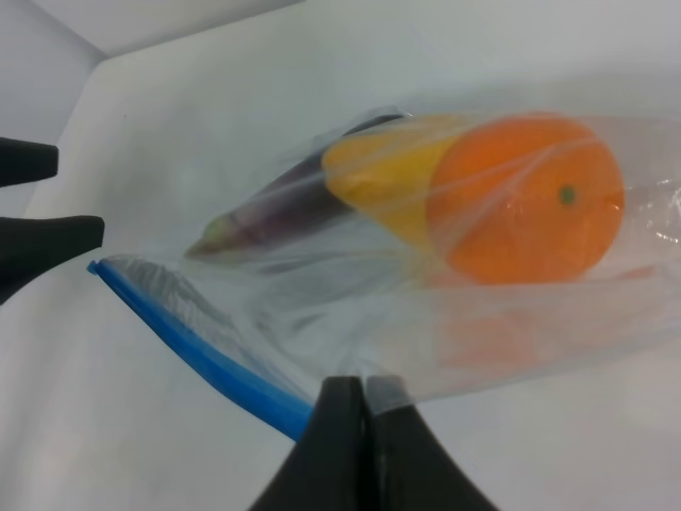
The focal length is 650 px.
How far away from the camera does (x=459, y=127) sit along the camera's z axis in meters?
0.370

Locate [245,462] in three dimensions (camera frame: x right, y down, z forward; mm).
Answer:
(-58, 123, 390)

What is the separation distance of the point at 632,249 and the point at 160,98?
0.476 m

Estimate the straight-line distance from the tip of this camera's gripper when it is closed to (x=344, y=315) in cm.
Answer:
26.2

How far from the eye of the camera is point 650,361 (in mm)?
266

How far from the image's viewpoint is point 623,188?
1.016 ft

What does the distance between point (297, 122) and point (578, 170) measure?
231 mm

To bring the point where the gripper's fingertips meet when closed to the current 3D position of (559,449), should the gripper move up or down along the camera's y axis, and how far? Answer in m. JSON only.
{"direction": "down", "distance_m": 0.052}

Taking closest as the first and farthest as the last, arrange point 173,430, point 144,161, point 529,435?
1. point 529,435
2. point 173,430
3. point 144,161

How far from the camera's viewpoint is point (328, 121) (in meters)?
0.460

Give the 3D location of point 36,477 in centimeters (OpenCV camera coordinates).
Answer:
(-24.4, 17.6, 52.1)

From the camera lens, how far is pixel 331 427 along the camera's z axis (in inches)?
3.77

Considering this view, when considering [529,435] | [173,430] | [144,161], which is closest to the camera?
[529,435]

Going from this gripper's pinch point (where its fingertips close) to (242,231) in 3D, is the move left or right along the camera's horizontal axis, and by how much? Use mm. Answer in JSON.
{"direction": "left", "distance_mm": 77}

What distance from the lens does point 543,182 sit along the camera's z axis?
316 millimetres

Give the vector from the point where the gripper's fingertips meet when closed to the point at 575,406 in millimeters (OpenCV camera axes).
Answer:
(96, 34, 157)

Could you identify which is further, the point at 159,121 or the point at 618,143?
the point at 159,121

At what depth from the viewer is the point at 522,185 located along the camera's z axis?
32.0 centimetres

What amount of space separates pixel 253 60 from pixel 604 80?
0.315m

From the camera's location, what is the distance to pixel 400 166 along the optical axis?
0.382 metres

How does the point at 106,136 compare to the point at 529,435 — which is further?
the point at 106,136

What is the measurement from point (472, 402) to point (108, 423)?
0.996 ft

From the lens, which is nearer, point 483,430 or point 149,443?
point 483,430

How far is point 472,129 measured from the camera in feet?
1.186

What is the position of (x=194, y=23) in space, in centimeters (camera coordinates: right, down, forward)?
(-14.5, -22.7, 63.7)

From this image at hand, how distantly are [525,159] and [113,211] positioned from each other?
41.2cm

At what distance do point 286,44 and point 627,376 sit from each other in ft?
1.244
